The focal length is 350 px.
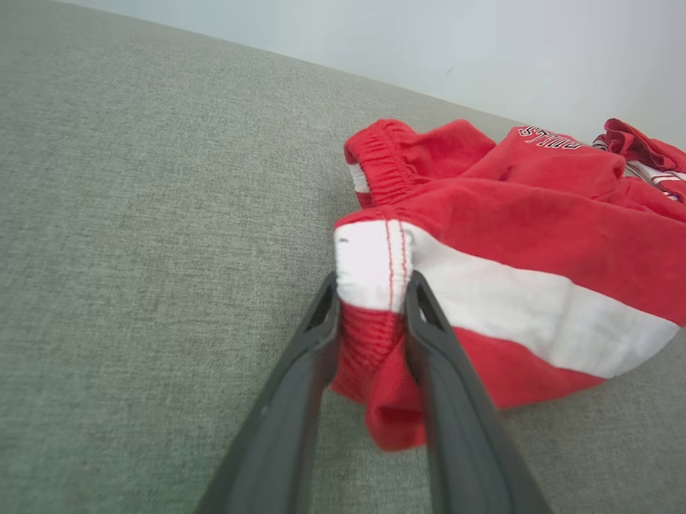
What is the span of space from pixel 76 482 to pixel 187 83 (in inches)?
8.91

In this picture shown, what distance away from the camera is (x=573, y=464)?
126 millimetres

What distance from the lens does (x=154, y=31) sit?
288mm

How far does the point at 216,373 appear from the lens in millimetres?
118

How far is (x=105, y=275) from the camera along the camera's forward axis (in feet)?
0.421

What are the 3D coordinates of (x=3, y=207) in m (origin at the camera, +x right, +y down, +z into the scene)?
(-0.130, -0.019, 0.134)

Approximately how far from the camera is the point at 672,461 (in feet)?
0.455

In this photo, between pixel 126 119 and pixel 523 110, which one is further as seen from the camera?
pixel 523 110

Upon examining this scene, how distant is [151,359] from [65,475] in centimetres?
3.7

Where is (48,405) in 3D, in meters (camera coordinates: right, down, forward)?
(-0.087, 0.044, 0.101)

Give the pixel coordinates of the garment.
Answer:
[539, 235]

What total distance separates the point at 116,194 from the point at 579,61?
683 millimetres

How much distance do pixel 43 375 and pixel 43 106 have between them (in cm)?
14.5

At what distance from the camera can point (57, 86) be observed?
7.56 inches

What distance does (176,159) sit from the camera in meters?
0.175

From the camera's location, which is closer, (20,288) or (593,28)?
(20,288)

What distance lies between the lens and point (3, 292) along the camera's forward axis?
4.55 inches

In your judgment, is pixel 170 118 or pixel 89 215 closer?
pixel 89 215
